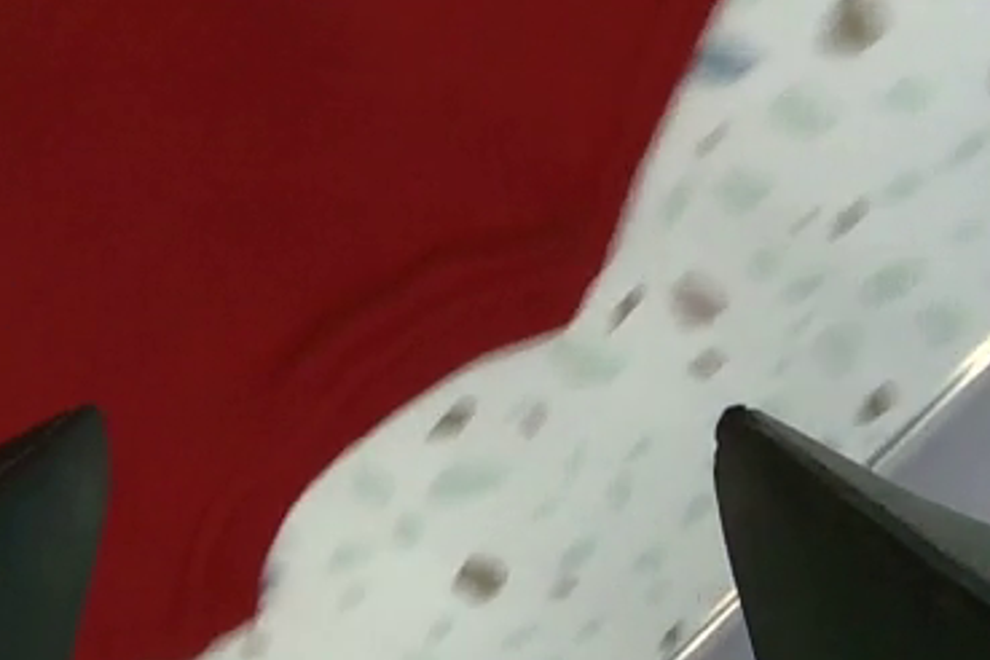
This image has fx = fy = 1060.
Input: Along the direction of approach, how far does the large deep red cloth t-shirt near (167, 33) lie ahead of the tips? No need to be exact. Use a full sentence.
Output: The approach depth from the fingertips to the large deep red cloth t-shirt near (167, 33) is about 5 in.
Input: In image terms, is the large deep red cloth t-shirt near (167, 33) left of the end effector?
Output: Yes.
